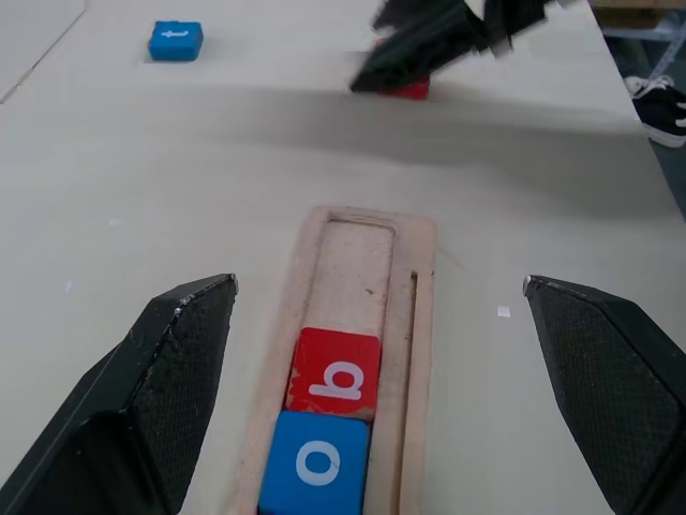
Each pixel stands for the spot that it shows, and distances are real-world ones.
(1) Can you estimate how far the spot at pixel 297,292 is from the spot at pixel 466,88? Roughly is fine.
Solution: approx. 18 cm
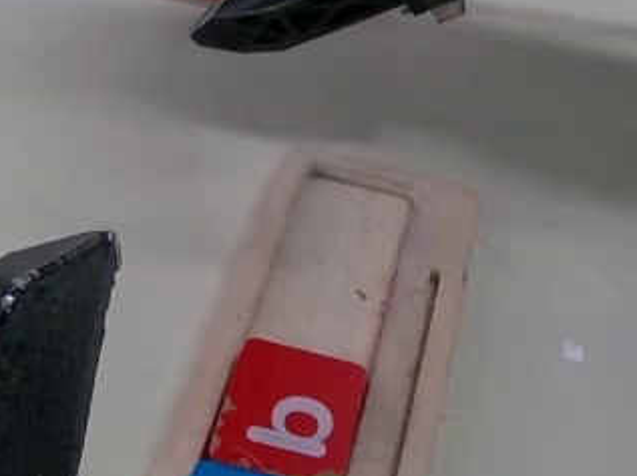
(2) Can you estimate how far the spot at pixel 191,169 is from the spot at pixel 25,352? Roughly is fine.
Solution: approx. 16 cm
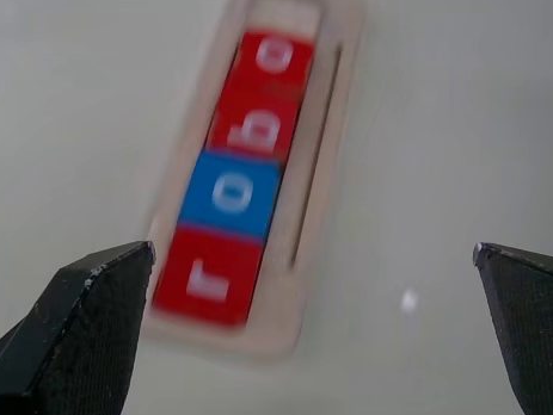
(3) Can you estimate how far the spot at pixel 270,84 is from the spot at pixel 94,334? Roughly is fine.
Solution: approx. 14 cm
